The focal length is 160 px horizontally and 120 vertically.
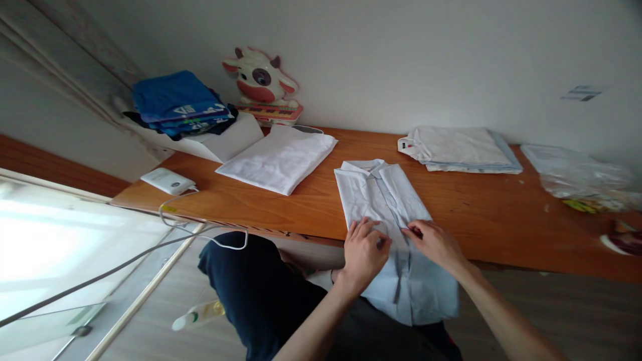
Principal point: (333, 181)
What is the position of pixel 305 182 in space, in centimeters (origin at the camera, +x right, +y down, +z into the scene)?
(-9.1, 0.4, 50.3)

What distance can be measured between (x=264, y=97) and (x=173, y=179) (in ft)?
1.547

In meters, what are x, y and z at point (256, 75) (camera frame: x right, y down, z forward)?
(-0.252, -0.458, 0.507)

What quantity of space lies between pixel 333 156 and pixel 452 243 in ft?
1.518

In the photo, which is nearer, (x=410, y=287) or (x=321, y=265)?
(x=410, y=287)

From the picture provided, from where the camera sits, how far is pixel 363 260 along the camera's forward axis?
1.029ft

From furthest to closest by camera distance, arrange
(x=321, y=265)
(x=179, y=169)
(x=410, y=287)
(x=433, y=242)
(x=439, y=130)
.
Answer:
(x=321, y=265)
(x=439, y=130)
(x=179, y=169)
(x=410, y=287)
(x=433, y=242)

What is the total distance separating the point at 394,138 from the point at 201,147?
2.257ft

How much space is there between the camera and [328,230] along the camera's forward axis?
40.1cm

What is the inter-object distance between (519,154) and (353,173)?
0.707m

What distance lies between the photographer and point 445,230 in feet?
1.137

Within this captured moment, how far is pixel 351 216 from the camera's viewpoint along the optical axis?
41.7cm

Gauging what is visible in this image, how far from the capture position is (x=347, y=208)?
1.410 ft

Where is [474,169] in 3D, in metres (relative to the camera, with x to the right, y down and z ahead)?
(0.487, -0.054, 0.535)

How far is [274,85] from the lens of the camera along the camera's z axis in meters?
0.529

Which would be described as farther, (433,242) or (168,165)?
(168,165)

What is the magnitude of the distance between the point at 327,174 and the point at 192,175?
1.463 feet

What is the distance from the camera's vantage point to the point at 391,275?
448 millimetres

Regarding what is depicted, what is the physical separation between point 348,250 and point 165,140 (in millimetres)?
744

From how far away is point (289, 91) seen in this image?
1.812ft

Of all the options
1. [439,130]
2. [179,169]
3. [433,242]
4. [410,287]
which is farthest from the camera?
[439,130]

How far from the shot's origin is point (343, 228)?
403 millimetres
